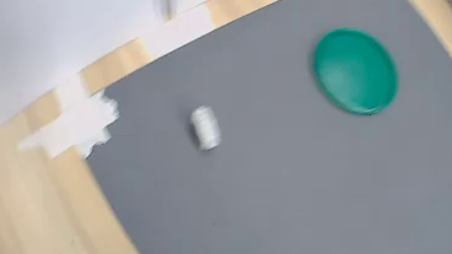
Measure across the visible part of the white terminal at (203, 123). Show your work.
True size ≈ 3.2 cm
Edges: (198, 107), (213, 148)
Size in the image = √((213 - 198)² + (148 - 107)²) = 44 px
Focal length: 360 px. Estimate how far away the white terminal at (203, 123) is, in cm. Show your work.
Distance from the camera = focal length × true size / size in the image = 360 × 3.2 / 44 = 26.2 cm
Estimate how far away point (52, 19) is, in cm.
19.5
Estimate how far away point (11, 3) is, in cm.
15.1
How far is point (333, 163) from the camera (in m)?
0.270
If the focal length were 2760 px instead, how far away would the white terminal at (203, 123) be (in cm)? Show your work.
Distance from the camera = focal length × true size / size in the image = 2760 × 3.2 / 44 = 200.7 cm
